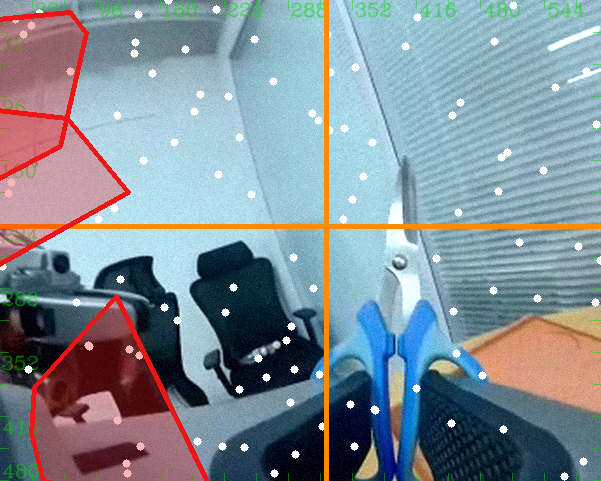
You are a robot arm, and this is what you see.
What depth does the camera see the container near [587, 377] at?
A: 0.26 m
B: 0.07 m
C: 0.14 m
C
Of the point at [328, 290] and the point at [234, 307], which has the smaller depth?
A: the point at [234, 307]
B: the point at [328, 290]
B
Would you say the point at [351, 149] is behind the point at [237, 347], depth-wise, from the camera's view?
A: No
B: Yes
A
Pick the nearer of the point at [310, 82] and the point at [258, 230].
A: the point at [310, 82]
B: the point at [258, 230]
A
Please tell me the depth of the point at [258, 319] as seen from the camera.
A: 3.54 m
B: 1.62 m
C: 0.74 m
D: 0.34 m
B
